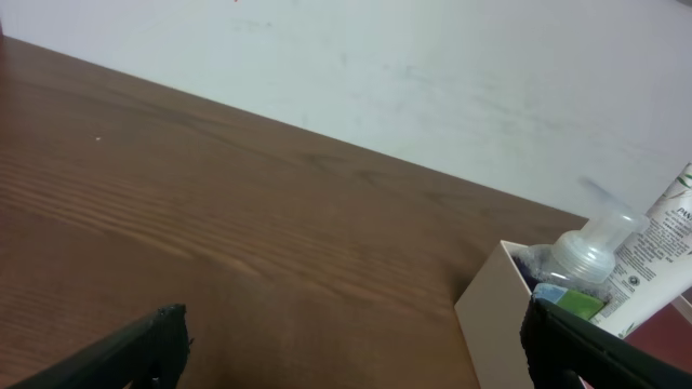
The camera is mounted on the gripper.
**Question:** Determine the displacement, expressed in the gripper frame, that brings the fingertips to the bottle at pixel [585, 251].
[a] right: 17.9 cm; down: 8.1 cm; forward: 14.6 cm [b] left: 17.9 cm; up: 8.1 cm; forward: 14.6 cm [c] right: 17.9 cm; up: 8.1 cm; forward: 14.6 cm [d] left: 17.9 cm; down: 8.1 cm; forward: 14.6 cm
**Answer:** [a]

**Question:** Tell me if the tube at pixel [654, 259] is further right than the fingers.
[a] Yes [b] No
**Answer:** [a]

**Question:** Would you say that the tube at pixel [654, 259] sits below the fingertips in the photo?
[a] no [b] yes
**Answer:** [a]

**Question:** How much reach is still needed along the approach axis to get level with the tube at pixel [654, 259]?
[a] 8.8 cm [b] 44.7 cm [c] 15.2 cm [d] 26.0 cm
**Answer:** [c]

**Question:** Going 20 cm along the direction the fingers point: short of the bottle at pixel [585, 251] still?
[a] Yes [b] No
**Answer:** [b]

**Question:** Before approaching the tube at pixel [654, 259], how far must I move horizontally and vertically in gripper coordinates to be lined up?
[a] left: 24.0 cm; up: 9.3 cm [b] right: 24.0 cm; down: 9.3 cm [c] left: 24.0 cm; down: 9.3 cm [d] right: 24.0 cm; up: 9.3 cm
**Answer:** [b]

